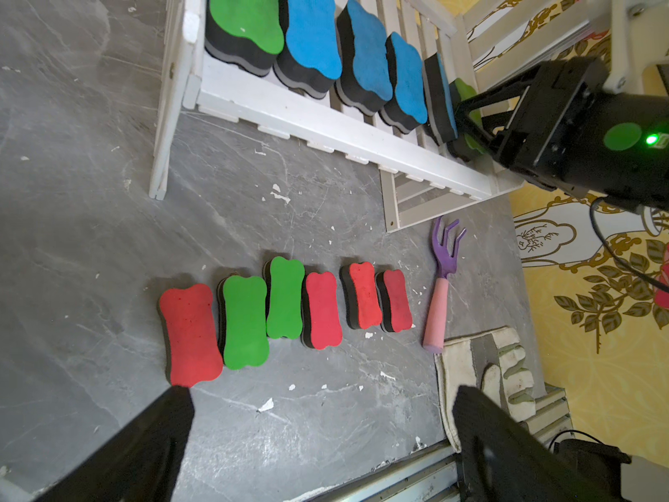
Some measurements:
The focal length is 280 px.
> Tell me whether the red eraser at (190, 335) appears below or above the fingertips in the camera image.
In the camera image, the red eraser at (190, 335) is above the fingertips.
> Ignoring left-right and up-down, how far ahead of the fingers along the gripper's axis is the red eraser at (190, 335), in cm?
10.0 centimeters forward.
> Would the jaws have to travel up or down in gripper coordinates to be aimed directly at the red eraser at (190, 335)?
Move the gripper down.
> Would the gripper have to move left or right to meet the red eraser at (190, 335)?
From what I can see, left.
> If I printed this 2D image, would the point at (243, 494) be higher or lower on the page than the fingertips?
In the 2D image, the point at (243, 494) appears lower than the fingertips.
